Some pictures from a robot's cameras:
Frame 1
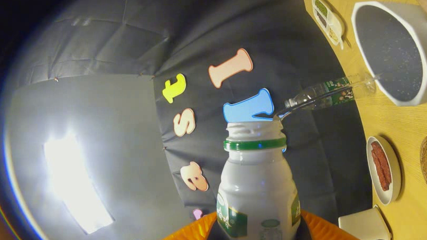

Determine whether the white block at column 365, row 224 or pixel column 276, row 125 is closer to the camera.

Pixel column 276, row 125

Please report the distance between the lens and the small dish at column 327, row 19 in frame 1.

33.7 centimeters

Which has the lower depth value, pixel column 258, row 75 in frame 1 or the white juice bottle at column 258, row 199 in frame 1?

The white juice bottle at column 258, row 199 in frame 1

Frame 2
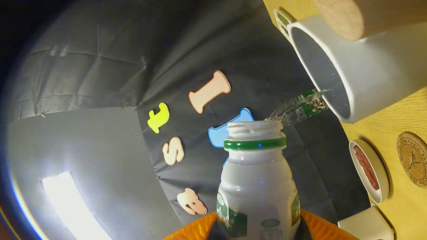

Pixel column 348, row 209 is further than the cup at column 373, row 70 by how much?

48.4 centimeters

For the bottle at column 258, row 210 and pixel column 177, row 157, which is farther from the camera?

Pixel column 177, row 157

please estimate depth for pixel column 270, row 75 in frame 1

79.3 centimeters

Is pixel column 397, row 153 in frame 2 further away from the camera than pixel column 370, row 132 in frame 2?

No

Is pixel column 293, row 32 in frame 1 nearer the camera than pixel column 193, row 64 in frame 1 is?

Yes

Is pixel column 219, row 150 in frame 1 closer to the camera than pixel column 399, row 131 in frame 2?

No

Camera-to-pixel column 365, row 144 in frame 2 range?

26.6 centimeters

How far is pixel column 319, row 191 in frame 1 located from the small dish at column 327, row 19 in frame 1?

81.5 centimeters

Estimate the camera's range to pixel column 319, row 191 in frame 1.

63.4 centimeters

